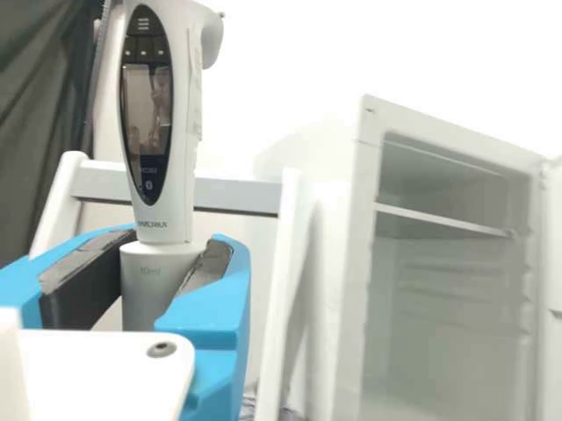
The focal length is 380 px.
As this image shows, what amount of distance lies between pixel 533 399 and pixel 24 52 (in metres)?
1.42

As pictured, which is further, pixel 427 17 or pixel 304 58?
pixel 304 58

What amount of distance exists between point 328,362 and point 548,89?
49.7 centimetres

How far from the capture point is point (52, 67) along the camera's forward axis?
1.20m

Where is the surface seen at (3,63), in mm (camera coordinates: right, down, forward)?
(-771, -404, 1058)

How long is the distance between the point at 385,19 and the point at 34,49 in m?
0.99

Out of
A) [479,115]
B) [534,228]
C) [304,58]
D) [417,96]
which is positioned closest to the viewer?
[534,228]

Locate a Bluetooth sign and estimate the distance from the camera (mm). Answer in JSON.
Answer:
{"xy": [149, 185], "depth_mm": 116}

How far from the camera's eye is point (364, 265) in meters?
0.41

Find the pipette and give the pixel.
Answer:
(183, 132)

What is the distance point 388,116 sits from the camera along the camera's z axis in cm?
43.8

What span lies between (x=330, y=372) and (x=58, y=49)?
50.79 inches

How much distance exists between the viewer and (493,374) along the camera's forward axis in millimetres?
535

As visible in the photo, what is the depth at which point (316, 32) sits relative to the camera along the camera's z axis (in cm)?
101.5

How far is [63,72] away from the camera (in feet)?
3.94

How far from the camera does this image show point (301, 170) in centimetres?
53.0

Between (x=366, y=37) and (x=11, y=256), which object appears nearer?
(x=366, y=37)

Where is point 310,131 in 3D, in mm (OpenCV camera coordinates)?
(36, -109, 525)

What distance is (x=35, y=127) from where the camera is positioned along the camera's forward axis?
3.720 ft
